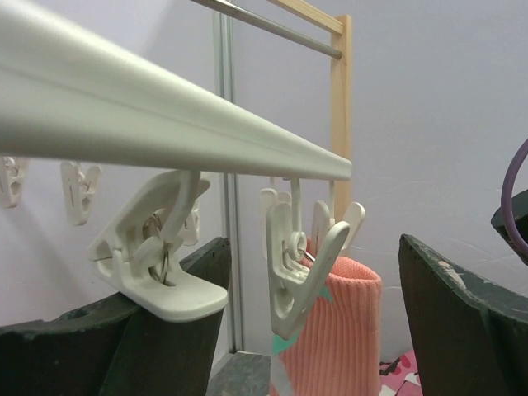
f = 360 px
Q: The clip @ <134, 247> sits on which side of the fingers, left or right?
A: left
